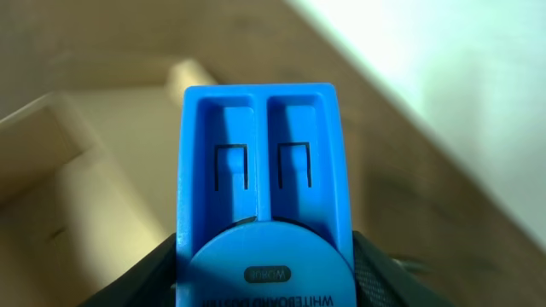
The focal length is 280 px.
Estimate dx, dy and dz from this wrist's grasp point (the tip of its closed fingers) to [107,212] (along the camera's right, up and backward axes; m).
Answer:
(-0.187, -0.034, -0.219)

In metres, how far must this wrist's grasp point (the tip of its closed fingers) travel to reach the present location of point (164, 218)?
0.257

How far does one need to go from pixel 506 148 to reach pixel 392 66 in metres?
0.172

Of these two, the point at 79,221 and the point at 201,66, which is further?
the point at 201,66

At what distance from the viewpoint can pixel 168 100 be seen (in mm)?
367

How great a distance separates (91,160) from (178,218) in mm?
315

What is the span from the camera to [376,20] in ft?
1.223

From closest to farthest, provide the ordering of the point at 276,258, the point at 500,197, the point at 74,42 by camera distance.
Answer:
the point at 276,258, the point at 500,197, the point at 74,42

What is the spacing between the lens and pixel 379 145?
1.218 feet

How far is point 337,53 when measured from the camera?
1.367 ft

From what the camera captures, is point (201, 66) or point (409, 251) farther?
point (201, 66)

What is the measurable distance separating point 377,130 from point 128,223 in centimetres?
33.3

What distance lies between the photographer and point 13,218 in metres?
0.304

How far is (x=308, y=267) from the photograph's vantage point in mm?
75

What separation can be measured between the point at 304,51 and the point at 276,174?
0.361 metres

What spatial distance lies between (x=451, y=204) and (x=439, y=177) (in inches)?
1.41

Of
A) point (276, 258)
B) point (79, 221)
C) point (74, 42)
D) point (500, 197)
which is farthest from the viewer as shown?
point (74, 42)

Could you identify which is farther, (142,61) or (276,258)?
(142,61)

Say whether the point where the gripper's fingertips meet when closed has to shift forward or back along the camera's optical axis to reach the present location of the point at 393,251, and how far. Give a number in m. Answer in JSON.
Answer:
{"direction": "forward", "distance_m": 0.231}

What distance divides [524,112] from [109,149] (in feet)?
1.583

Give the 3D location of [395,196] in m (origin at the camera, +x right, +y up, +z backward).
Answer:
(0.158, -0.056, -0.349)

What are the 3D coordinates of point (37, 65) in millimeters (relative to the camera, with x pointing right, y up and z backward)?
(-314, 117, -369)

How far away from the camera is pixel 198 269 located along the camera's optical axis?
0.075 metres

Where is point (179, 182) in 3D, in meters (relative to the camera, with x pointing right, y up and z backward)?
(-0.028, -0.009, -0.084)

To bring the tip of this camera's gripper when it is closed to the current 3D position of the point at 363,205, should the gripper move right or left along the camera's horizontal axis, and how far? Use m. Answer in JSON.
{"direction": "right", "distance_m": 0.115}

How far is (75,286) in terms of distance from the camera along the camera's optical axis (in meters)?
0.287

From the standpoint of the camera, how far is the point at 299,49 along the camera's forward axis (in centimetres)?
41.3
